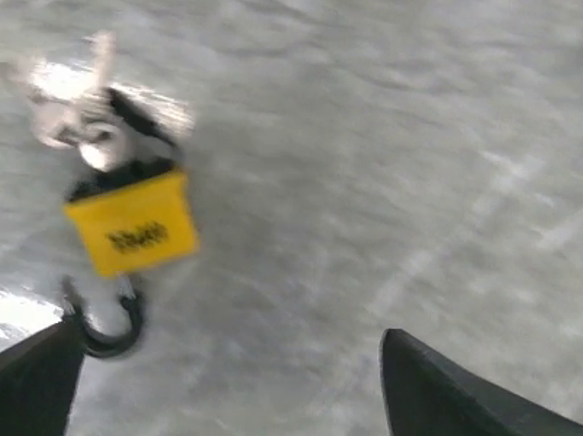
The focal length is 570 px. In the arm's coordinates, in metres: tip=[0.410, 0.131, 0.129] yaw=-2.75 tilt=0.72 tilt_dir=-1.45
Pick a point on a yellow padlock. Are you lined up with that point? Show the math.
Yellow padlock: pixel (134, 228)
Spot straight below the gripper: (185, 260)
Offset right in the image: about -0.022 m
Offset up in the image: about 0.019 m
Image right, in the arm's axes = (cos(yaw), sin(yaw)) = (cos(-2.75), sin(-2.75)) = (-0.924, -0.382)
Image up, in the arm's axes = (-sin(yaw), cos(yaw)) = (0.382, -0.924)
Move = offset right * image right + offset up * image up = -0.022 * (-0.924, -0.382) + 0.019 * (0.382, -0.924) = (0.028, -0.009) m
Goal = tip + move = (0.410, 0.131) + (0.028, -0.009) = (0.438, 0.122) m
Distance to move = sqrt(0.028^2 + (-0.009)^2) = 0.029 m
Lined up (within 0.02 m)? 0.029 >= 0.02, so no
